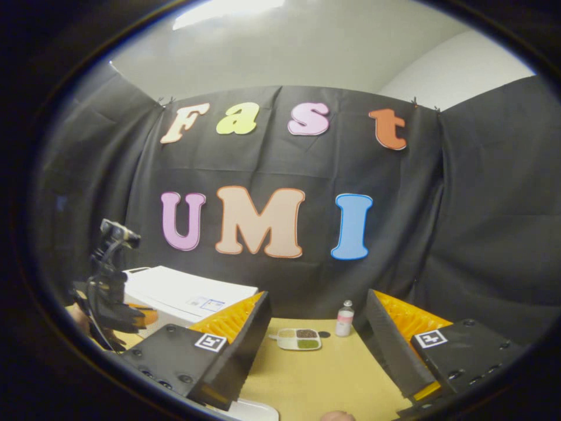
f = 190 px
Which one's further back, the surface at (392, 259) or the surface at (341, 75)? Looks like the surface at (341, 75).
Check whether the distance from the camera to the surface at (310, 284) is below 54 centimetres. (yes/no) No
Please determine how far apart the surface at (392, 259) and the surface at (162, 180) are. Report lengths in cm. Best guess: 120.7 centimetres.
Would you say the surface at (276, 225) or the surface at (272, 354) is farther from the camera? The surface at (276, 225), it's more distant.
Along the optical axis, what's the offset from the surface at (392, 224) to the surface at (162, 180)? Report lengths in cm. 11.4 centimetres more distance.
